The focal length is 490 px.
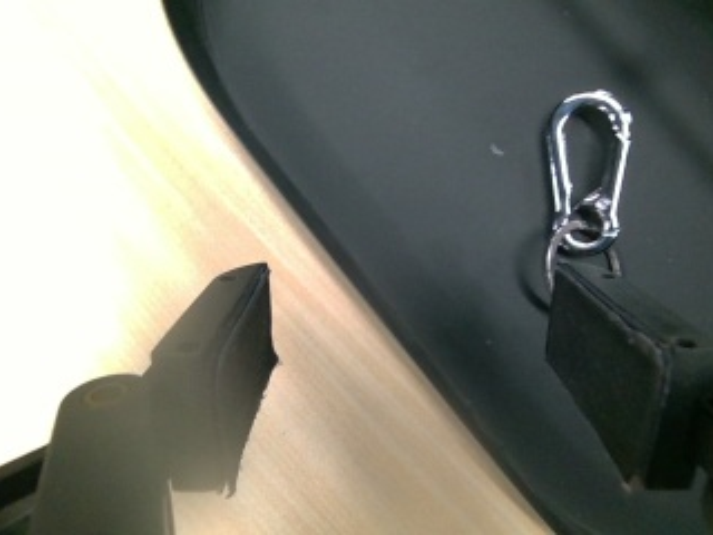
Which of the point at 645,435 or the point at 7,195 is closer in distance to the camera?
the point at 645,435

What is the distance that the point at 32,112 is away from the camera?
162mm

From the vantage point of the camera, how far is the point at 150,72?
0.524 feet

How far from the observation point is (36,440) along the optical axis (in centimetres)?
16.2

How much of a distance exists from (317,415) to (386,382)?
0.025 m

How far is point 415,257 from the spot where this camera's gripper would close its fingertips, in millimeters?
42

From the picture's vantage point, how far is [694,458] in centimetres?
6.8

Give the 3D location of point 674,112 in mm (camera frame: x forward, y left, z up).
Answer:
(146, -98, 48)

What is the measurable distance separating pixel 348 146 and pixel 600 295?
0.094 m

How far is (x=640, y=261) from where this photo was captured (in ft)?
0.484

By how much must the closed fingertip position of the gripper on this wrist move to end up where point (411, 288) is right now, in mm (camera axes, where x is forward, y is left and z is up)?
(41, -6, 0)

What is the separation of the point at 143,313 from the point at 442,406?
0.333 feet

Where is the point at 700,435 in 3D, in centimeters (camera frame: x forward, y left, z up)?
(6.7, -4.9, -2.4)

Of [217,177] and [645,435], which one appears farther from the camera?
[217,177]

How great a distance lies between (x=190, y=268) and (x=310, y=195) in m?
0.046

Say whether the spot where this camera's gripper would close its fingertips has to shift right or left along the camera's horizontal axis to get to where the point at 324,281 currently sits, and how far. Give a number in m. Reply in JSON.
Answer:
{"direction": "left", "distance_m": 0.022}

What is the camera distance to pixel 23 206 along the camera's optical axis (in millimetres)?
162

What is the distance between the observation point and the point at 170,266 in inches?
6.27

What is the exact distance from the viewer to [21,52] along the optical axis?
163 mm

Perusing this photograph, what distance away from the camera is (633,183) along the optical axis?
5.79 inches

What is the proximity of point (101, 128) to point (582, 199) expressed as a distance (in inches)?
6.15

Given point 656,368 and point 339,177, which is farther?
point 339,177

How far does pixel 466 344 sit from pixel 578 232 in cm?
4.9

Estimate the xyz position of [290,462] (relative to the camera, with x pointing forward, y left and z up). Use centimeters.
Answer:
(15.7, 2.1, -6.3)

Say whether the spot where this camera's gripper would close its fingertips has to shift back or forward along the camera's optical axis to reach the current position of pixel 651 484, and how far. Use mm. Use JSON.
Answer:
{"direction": "back", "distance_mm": 42}
